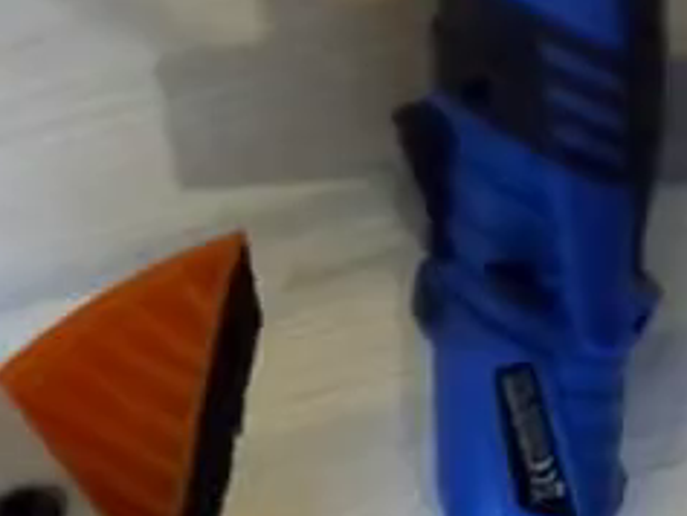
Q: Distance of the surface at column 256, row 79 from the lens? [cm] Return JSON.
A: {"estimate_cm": 23.9}
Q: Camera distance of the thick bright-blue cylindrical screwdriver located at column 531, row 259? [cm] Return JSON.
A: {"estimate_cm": 21.7}
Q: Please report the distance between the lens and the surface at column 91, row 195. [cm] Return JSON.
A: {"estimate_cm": 25.7}
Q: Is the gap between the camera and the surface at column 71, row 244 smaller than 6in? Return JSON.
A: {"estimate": false}
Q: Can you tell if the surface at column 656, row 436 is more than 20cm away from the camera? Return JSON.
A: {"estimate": true}
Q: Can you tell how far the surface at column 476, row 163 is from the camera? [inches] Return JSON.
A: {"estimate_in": 8.3}
